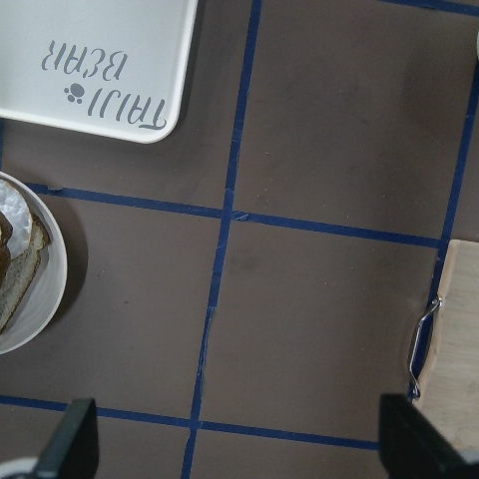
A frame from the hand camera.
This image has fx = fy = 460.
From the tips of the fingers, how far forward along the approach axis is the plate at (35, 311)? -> 12.8 inches
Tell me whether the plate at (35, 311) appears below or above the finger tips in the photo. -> above
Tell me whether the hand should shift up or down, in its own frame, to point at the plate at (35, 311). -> down
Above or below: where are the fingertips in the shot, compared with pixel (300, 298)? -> below
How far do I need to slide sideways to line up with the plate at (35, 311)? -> 7.4 inches to the left
